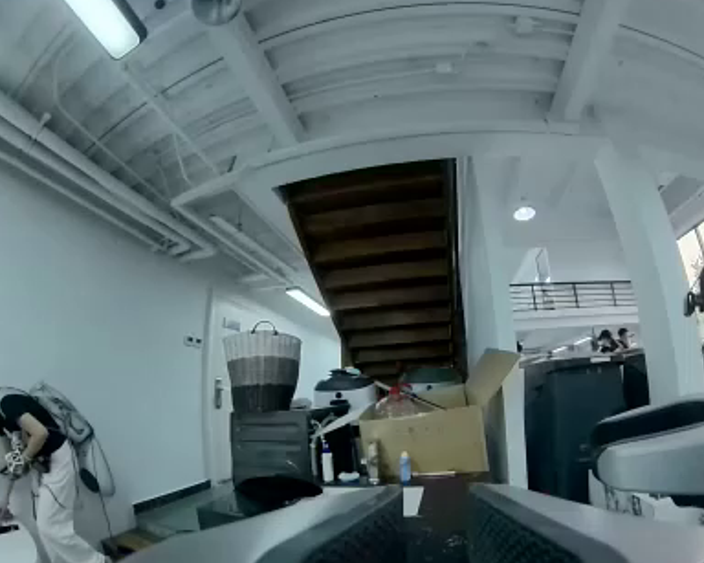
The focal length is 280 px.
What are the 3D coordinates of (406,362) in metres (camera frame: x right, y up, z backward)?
(0.598, -0.918, -3.056)

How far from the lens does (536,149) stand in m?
1.521

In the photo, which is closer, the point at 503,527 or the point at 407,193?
the point at 503,527

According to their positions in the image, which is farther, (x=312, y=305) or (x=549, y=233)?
(x=312, y=305)

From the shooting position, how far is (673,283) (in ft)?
2.723

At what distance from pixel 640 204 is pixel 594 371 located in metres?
1.019

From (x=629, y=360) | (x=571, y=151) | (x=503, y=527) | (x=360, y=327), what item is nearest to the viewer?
(x=503, y=527)

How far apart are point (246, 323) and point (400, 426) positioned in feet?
9.865

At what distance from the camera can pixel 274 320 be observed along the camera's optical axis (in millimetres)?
4134

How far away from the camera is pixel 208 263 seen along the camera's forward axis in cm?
316.6

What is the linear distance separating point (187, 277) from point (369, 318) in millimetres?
1914

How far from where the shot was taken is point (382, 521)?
0.076 m

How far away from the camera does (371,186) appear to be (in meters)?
2.115

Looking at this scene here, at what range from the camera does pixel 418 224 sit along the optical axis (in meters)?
2.279

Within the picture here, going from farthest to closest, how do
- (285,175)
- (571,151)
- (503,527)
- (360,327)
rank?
(360,327)
(285,175)
(571,151)
(503,527)

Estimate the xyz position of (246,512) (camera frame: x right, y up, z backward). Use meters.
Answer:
(-0.382, -0.678, -0.694)

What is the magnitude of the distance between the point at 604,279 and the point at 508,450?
11.681 ft

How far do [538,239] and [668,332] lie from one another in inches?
83.14

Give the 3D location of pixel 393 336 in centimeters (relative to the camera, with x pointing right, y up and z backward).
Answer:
(43.6, -59.3, -298.2)

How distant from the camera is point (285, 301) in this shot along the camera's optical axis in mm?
4437

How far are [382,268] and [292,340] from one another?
4.126ft

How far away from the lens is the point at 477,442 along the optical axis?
896 millimetres

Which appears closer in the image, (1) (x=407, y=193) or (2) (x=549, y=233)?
(1) (x=407, y=193)
